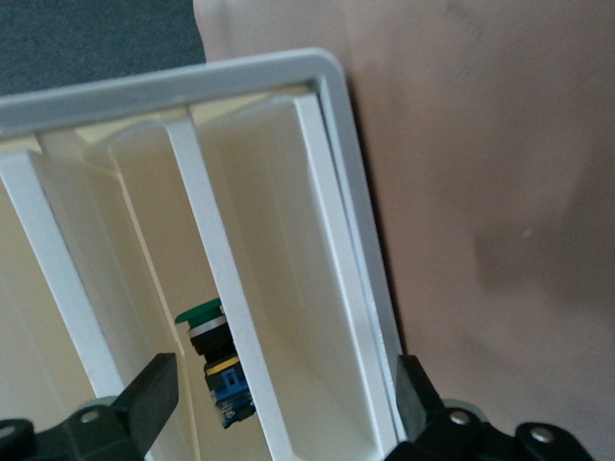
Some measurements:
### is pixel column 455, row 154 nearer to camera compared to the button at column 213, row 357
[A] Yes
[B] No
A

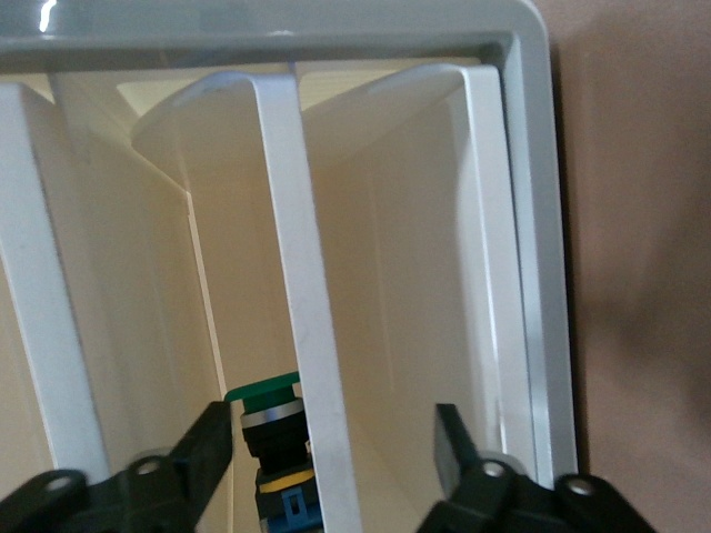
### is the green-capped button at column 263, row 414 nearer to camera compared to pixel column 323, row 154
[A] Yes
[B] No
A

